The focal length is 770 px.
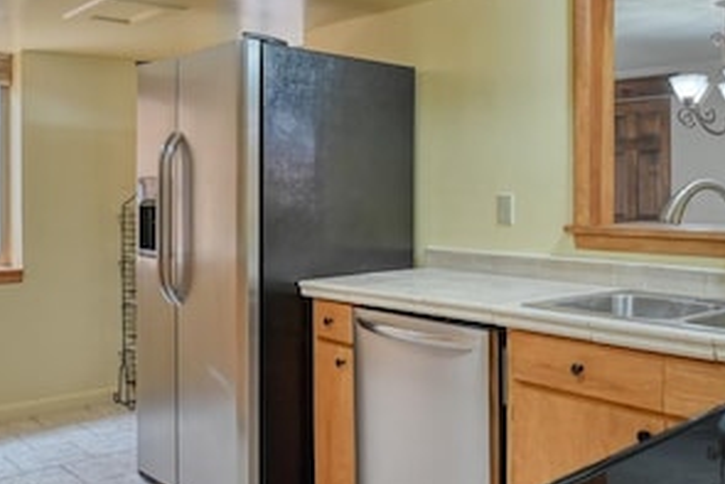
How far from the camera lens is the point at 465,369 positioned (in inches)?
91.2

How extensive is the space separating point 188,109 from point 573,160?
1.46m

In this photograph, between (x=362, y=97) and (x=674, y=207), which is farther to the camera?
(x=362, y=97)

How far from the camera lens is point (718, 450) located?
1009mm

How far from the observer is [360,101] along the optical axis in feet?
9.99

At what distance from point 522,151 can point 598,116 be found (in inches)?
12.9

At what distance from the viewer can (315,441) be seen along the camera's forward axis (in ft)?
9.56

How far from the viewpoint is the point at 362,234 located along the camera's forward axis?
3.08 meters

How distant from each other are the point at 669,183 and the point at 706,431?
18.4 feet

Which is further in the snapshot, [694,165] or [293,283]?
[694,165]

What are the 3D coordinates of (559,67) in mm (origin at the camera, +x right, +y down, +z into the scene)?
(721, -640, 2749)

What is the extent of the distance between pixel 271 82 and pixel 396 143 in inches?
26.7

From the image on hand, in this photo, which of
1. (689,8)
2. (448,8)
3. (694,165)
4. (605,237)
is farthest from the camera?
(694,165)

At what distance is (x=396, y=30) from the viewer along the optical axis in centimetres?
338

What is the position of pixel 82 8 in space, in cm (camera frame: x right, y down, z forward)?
(-117, -99, 329)

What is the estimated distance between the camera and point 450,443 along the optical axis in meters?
2.38

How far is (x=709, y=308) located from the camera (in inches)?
89.6

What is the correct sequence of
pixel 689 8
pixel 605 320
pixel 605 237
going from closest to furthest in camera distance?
pixel 605 320 → pixel 605 237 → pixel 689 8

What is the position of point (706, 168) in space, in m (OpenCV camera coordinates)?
(2.80, -0.60, 6.07)

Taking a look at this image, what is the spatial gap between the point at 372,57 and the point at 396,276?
112 centimetres

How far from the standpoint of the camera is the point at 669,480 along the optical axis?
91 cm

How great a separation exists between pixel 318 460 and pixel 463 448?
742 mm

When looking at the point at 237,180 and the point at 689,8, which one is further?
the point at 689,8
